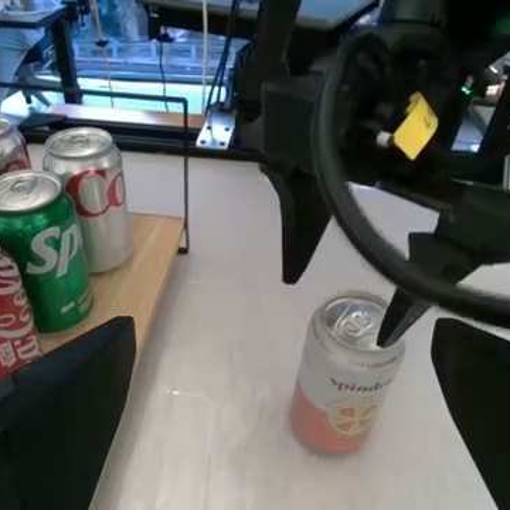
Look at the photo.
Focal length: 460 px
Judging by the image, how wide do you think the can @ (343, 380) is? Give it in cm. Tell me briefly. Around 6.2 cm across.
